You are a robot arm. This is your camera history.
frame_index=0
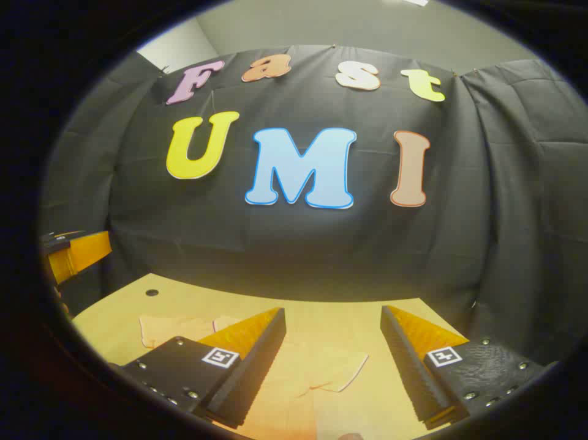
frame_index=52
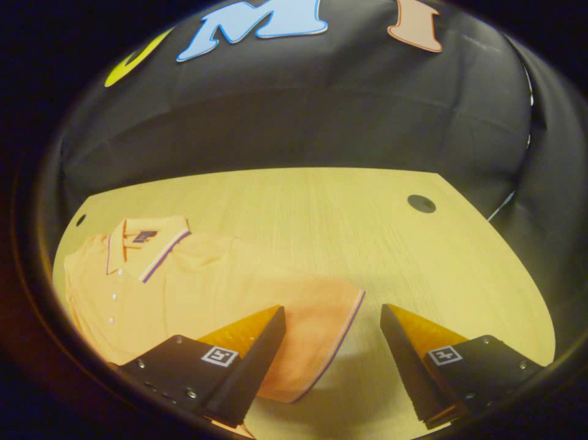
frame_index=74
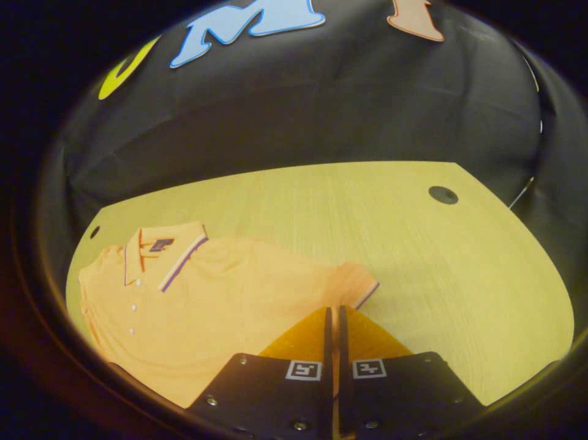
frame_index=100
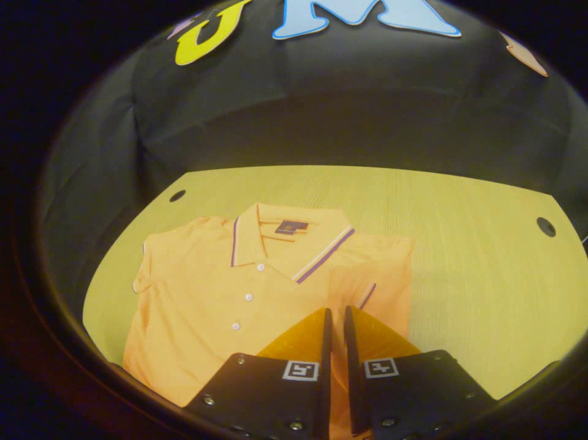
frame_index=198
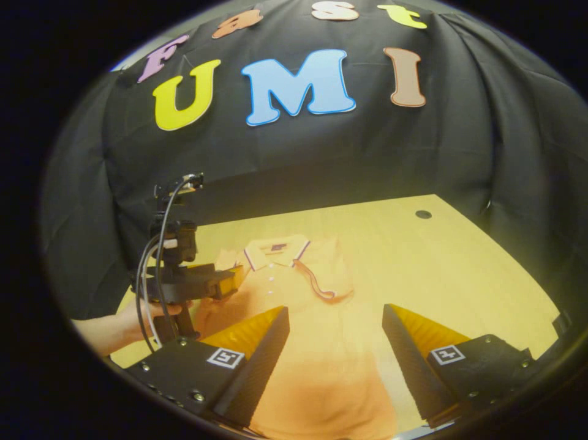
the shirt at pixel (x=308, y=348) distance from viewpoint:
249 mm
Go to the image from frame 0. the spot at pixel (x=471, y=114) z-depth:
464 mm
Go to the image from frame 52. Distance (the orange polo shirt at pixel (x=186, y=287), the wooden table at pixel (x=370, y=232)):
225 mm
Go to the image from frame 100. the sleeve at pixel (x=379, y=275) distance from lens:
180 mm
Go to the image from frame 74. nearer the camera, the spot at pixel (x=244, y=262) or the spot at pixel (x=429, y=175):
the spot at pixel (x=244, y=262)
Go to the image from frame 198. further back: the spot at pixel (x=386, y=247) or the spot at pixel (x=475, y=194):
the spot at pixel (x=475, y=194)
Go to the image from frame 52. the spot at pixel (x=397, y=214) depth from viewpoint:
258 mm
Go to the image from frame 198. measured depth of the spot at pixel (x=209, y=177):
664 mm
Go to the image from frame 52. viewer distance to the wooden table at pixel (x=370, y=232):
230 mm
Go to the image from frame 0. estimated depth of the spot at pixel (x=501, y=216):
399 mm
